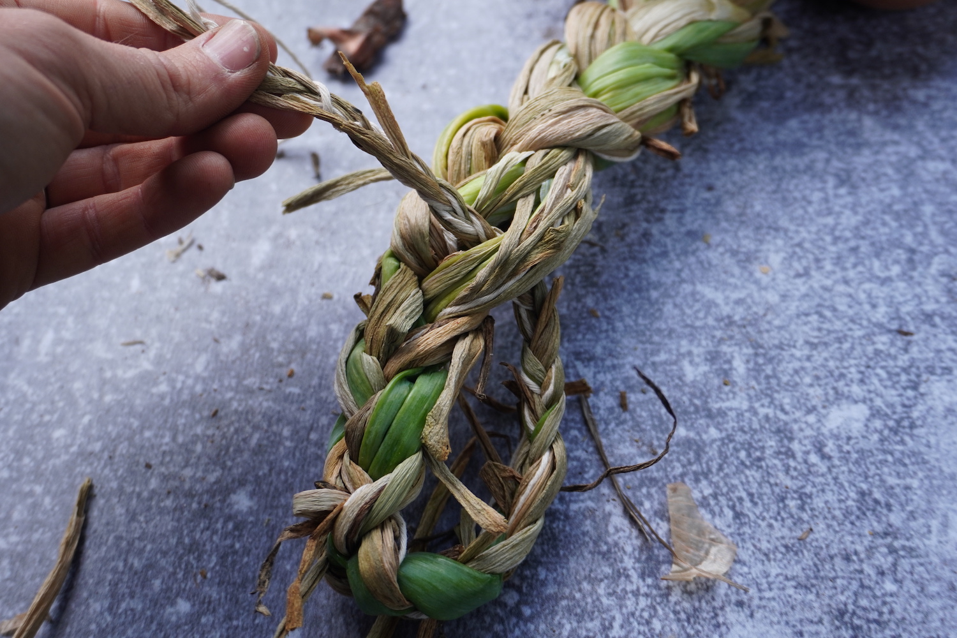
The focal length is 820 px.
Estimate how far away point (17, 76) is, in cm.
23.6
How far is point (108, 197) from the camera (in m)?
0.319
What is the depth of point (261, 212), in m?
0.393
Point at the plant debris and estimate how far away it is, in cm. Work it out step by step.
Position in the image: (695, 540)
Opposite edges: (671, 483), (710, 577)
Size in pixels = √((710 − 671)² + (577 − 483)²) = 102 px
Real size ≈ 3.8 cm
Distance = focal length × real size / size in pixels = 820 × 3.8 / 102 = 30.5 cm
